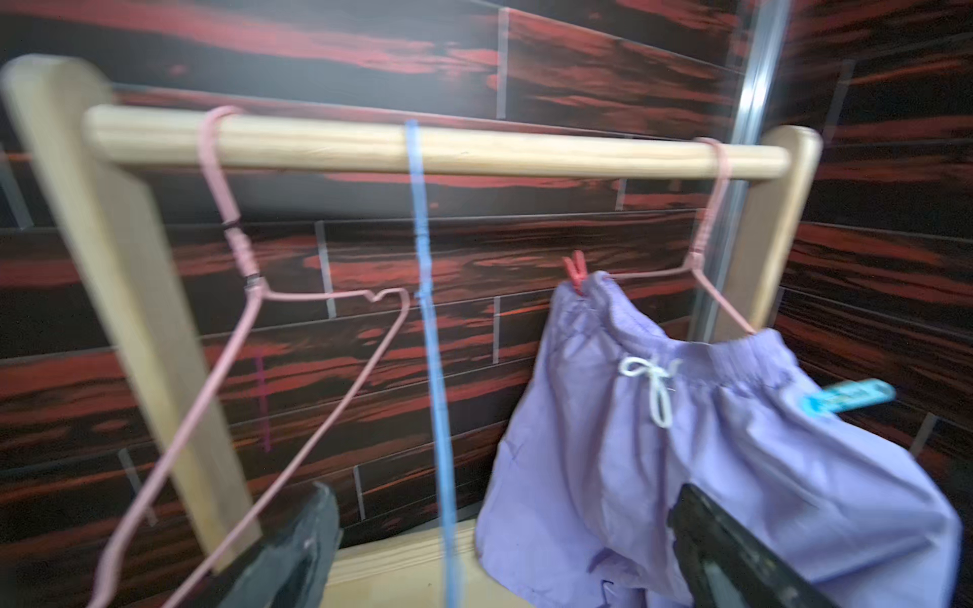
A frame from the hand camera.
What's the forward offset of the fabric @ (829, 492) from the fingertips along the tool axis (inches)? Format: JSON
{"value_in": 3.6}

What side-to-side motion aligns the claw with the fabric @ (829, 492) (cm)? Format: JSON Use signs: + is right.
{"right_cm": 22.6}

